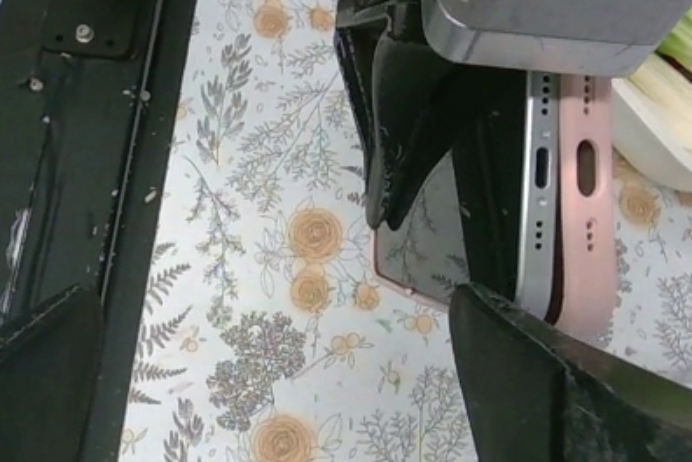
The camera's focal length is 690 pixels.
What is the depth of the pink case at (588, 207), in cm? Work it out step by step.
True span ≈ 1.1 cm
Edge pixels: (560, 207), (612, 208)
Span in the image = √((612 - 560)² + (208 - 207)²) = 52 px
Distance from the camera = focal length × true span / span in the image = 690 × 1.1 / 52 = 14.6 cm
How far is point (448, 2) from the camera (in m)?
0.115
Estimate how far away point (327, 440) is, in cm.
45.8
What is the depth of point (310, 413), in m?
0.463
